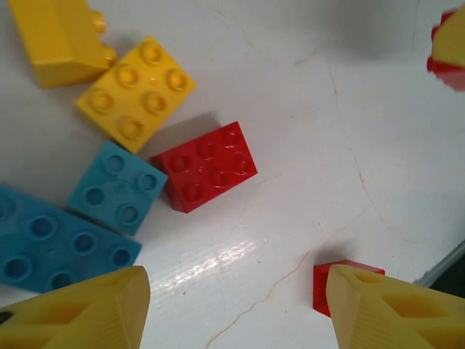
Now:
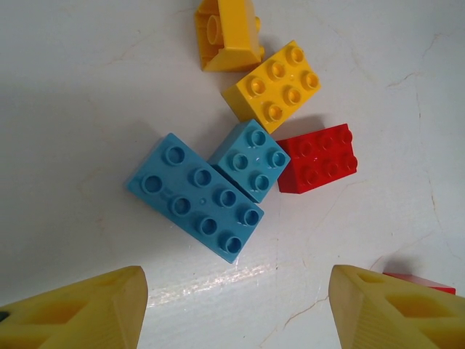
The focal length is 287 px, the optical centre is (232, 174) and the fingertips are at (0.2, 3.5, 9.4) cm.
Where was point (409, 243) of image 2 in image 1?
[340, 228]
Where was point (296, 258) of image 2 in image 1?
[207, 276]
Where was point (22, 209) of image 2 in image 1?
out of view
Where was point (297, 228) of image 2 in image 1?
[202, 244]
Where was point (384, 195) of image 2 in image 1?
[305, 185]
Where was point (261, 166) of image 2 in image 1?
[125, 194]
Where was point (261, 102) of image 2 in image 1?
[114, 119]
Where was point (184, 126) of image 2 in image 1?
[26, 162]
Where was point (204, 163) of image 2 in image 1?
[44, 208]
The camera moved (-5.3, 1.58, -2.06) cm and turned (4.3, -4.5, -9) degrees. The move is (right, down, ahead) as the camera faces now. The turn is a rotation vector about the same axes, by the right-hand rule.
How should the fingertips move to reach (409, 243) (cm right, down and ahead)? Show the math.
Match in image 1: (340, 228)
Lens distortion: small
With the camera's turn undone = (340, 228) rotated by (-4.3, 4.5, 9) degrees = (357, 272)
Parallax in x = 357 − 409 = -52 px
Pixels from centre = 357 − 232 = 125 px
Depth = (focal length × move right − pixels from centre × move ahead) / parallax = (287 × (-5.3) − 125 × (-2.06)) / (-52) = (-1521.1 − (-257.5)) / (-52) = -1263.6 / (-52) = 24.3 cm
Right of the camera ≈ 15.2 cm
Down from the camera ≈ 5.9 cm
From the fingertips = (right, down, depth) − fingertips = (15.2, 5.9, 24.3) − (0.2, 3.5, 9.4) = (15.0, 2.4, 14.9) cm
Would closing now pinch that exact spot? no
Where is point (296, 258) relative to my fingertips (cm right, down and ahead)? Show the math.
Match in image 1: (207, 276)
Lens distortion: small
With the camera's turn undone = (207, 276) rotated by (-4.3, 4.5, 9) degrees = (211, 297)
Parallax in x = 211 − 296 = -85 px
Pixels from centre = 211 − 232 = -21 px
Depth = (focal length × move right − pixels from centre × move ahead) / parallax = (287 × (-5.3) − (-21) × (-2.06)) / (-85) = (-1521.1 − 43.26) / (-85) = -1564.36 / (-85) = 18.4 cm
Right of the camera = (x − centre x) × depth / focal length = (296 − 232) × 18.4 / 287 = 4.1 cm
Down from the camera = (y − centre y) × depth / focal length = (258 − 174) × 18.4 / 287 = 5.4 cm
From the fingertips = (right, down, depth) − fingertips = (4.1, 5.4, 18.4) − (0.2, 3.5, 9.4) = (3.9, 1.9, 9.0) cm
Would closing now pinch that exact spot? no
